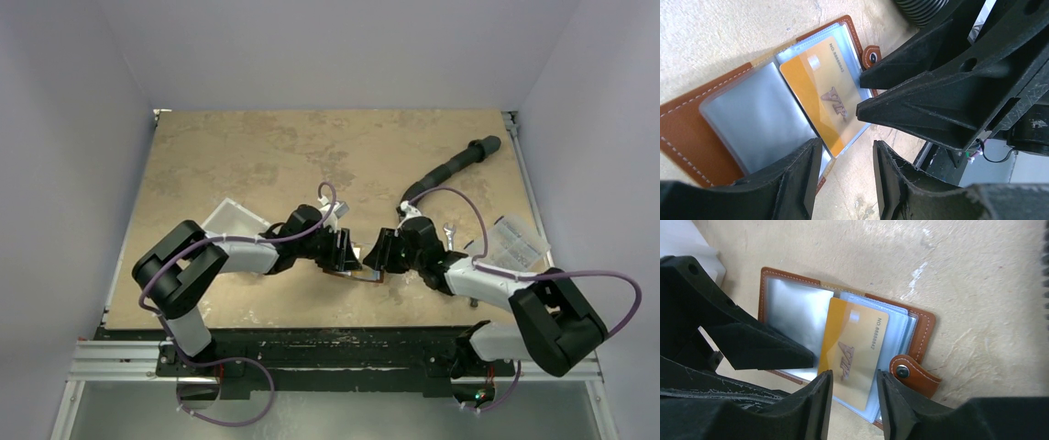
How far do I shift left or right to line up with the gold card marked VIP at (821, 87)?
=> 21mm to the left.
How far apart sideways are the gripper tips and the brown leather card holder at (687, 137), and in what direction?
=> 87mm to the left.
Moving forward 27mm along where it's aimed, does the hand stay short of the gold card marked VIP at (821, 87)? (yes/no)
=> Yes.
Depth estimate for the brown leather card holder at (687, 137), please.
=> 109mm.
